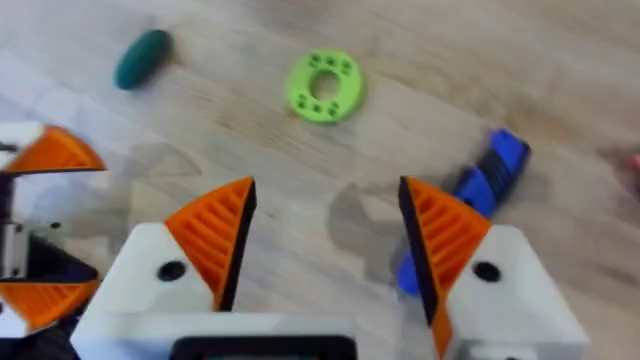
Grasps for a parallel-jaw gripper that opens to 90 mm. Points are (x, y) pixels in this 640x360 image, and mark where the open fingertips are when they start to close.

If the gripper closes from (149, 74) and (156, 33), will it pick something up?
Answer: No

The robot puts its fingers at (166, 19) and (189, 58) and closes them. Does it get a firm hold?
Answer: No

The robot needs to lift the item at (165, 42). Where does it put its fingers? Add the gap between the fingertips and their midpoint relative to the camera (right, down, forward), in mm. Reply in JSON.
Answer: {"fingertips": [[130, 42], [154, 92]], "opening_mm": 78, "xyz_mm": [-236, -139, 476]}

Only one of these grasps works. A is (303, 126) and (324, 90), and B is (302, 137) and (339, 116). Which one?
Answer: A

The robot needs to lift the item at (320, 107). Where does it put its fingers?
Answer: [[288, 113], [325, 91]]

